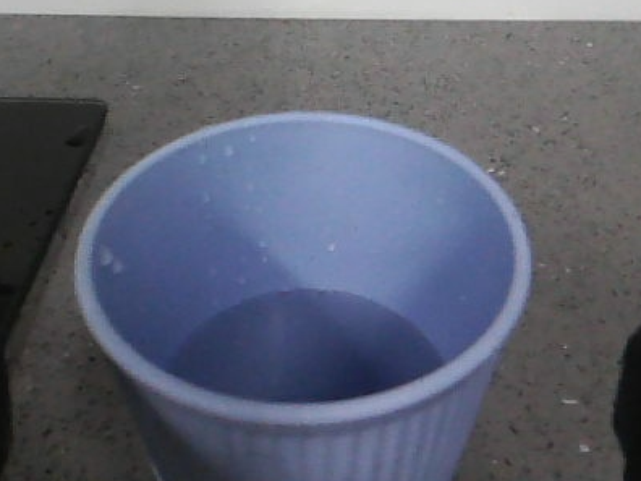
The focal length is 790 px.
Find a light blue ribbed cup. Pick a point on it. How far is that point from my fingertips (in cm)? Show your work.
Where the fingertips would meet: pixel (331, 386), depth ~ 11.7 cm
Light blue ribbed cup: pixel (290, 203), depth ~ 19.4 cm
Forward = object depth - fingertip depth = 19.4 - 11.7 = 7.7 cm
Right of the fingertips ~ -1.0 cm
Down from the fingertips ~ -2.4 cm
Distance = sqrt(forward**2 + right**2 + down**2) = sqrt(7.7**2 + (-1.0)**2 + (-2.4)**2) = 8.1 cm
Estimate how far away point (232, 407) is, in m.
0.121
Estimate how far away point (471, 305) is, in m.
0.168
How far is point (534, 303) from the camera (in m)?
0.288
